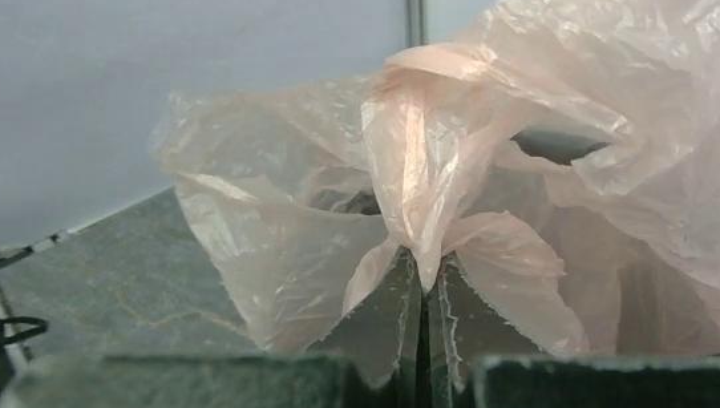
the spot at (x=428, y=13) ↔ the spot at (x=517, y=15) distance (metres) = 0.928
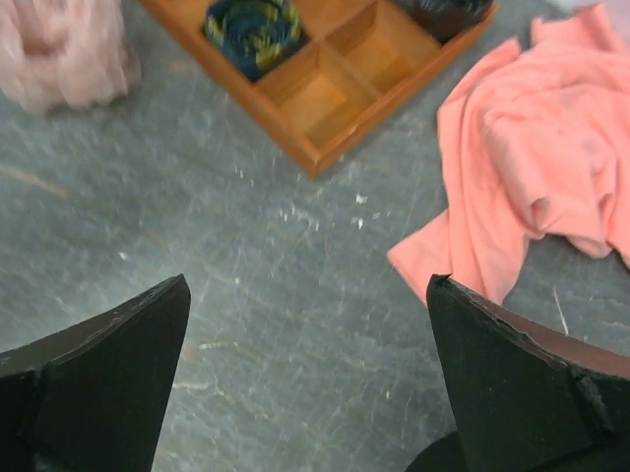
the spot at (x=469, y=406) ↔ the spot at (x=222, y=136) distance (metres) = 0.364
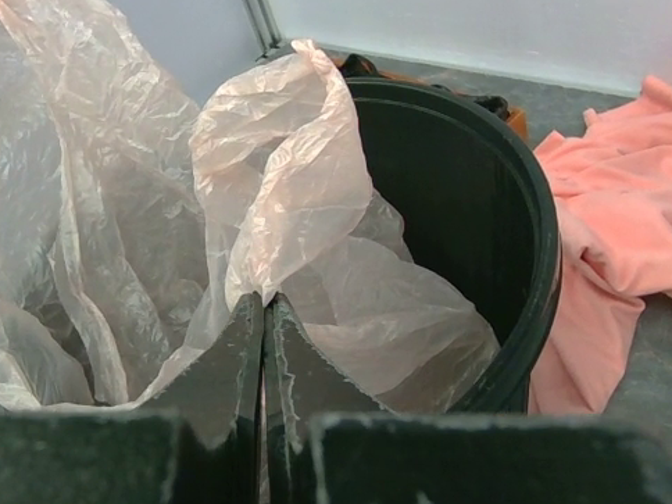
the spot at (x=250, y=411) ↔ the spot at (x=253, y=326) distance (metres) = 0.037
